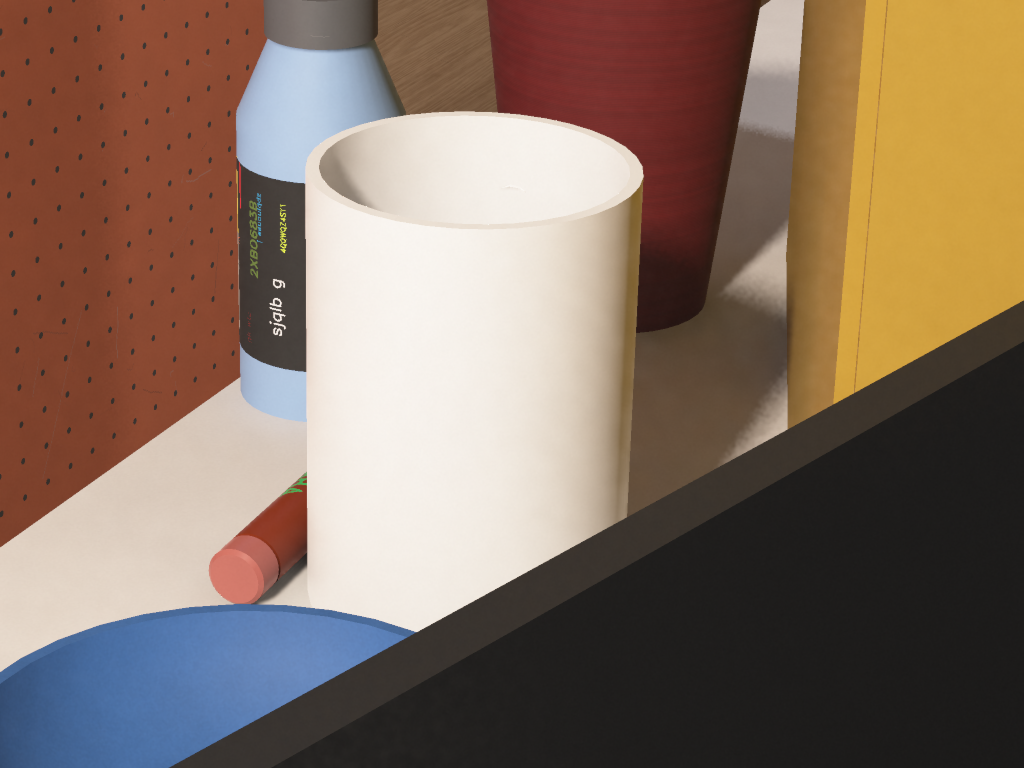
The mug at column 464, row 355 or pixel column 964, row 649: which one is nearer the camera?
pixel column 964, row 649
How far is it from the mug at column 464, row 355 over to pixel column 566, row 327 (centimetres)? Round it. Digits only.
2
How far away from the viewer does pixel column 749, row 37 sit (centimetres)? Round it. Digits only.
80
